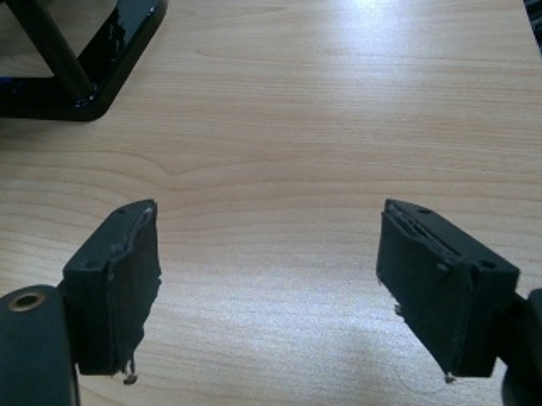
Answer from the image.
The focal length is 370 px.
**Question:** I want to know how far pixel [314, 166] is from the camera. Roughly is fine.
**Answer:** Somewhere near 19 centimeters.

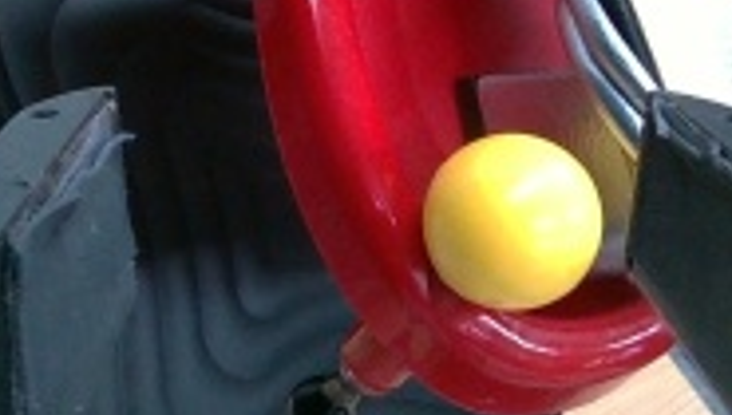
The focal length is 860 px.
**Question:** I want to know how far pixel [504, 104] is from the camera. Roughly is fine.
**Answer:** Somewhere near 18 centimeters.

